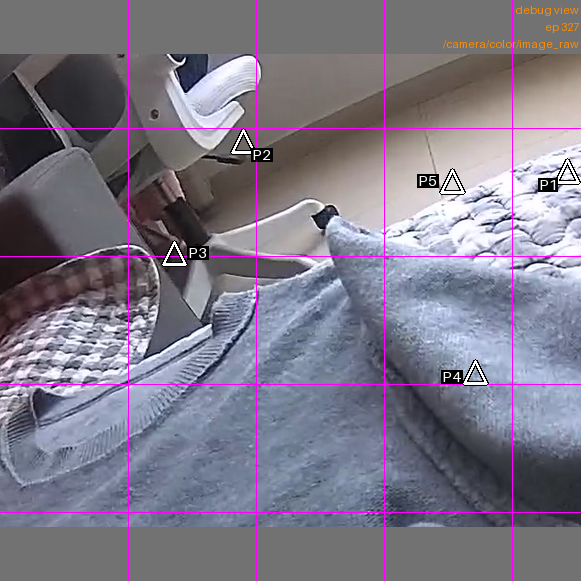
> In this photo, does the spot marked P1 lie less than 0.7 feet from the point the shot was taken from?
No.
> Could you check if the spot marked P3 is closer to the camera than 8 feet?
Yes.
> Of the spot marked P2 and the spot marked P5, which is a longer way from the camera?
spot marked P2
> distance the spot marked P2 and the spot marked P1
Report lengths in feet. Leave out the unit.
6
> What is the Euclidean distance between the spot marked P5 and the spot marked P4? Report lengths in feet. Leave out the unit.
4
